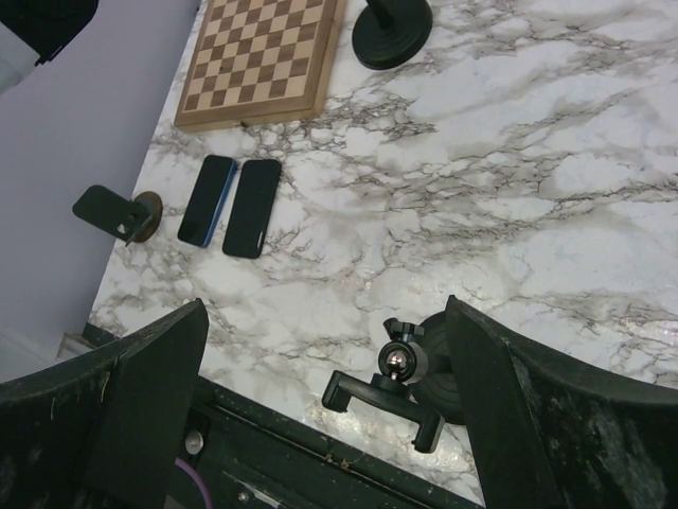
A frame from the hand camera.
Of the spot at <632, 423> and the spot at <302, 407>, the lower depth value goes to the spot at <632, 423>.
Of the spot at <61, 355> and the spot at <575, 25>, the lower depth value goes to the spot at <575, 25>.
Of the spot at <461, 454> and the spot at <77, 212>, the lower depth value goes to the spot at <461, 454>.
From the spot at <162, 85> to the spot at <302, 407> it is 692 mm.
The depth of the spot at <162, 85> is 824 mm.
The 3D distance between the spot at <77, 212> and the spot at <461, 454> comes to 615 mm.
